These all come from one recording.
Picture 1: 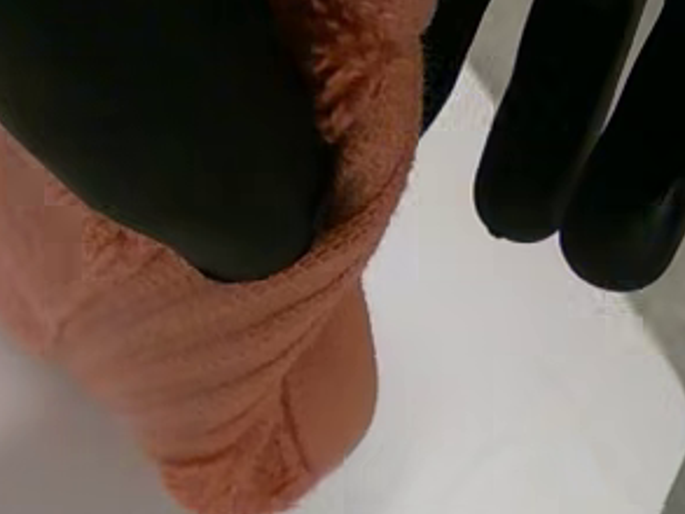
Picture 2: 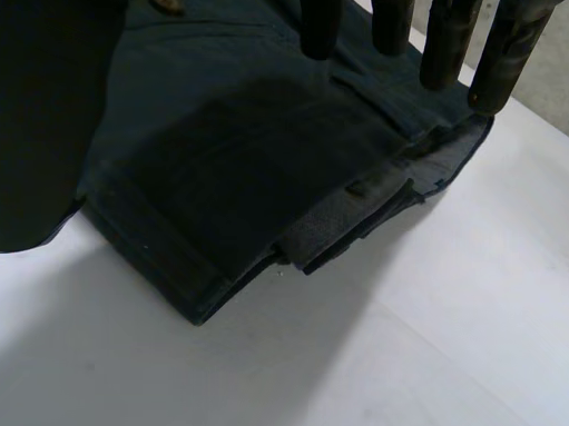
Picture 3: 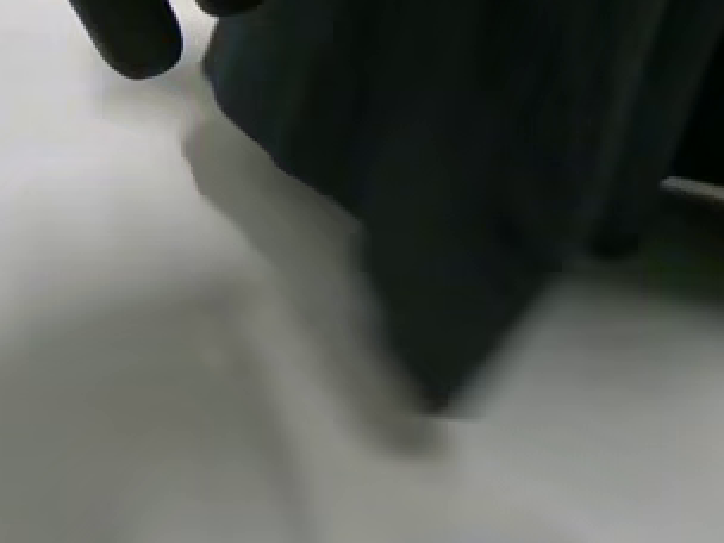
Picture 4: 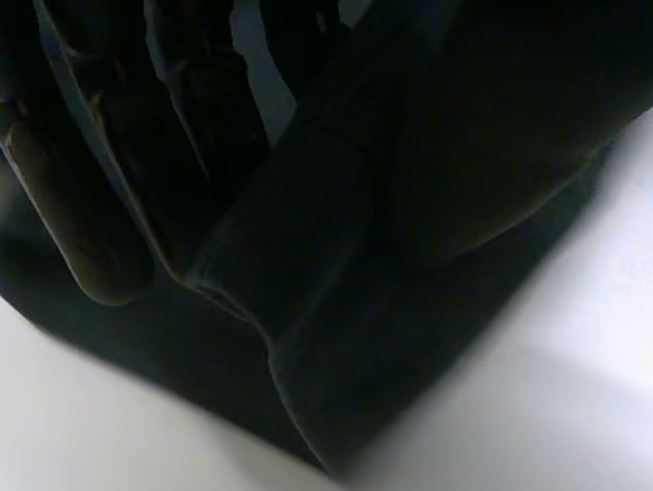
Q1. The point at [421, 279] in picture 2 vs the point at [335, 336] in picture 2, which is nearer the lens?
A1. the point at [335, 336] in picture 2

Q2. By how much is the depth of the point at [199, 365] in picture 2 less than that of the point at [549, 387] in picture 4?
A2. 38 mm

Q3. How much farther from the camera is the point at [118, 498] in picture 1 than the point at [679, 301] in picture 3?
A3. 96 mm

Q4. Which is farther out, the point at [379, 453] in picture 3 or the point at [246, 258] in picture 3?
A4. the point at [246, 258] in picture 3

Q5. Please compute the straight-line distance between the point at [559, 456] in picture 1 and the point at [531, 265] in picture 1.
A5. about 156 mm

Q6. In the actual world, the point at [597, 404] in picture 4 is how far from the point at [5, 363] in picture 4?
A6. about 208 mm

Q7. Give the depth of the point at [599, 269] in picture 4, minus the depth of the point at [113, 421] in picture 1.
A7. -177 mm

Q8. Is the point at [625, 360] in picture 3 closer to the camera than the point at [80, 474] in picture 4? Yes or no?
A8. no

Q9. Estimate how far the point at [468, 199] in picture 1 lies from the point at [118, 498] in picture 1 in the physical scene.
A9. about 357 mm

